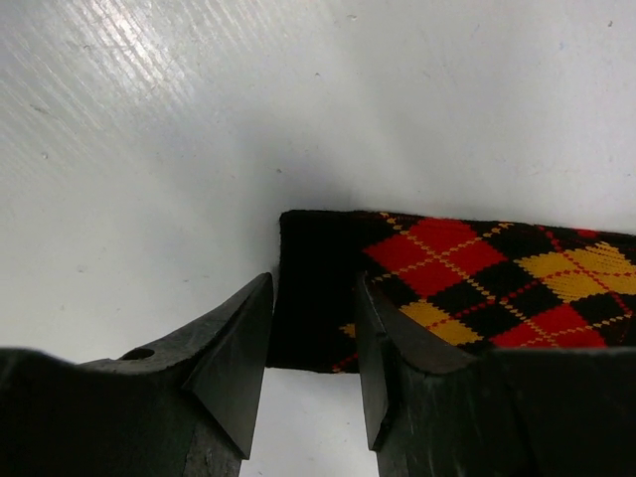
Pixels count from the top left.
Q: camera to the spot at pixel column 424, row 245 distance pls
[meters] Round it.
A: 0.15
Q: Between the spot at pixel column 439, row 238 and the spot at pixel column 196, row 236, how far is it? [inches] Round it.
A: 4
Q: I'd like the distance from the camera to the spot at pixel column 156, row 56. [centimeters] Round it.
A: 12
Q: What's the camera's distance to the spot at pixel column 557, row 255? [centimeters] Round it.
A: 16
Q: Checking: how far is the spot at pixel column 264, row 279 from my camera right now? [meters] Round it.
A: 0.14
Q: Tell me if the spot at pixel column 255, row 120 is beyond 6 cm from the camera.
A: yes
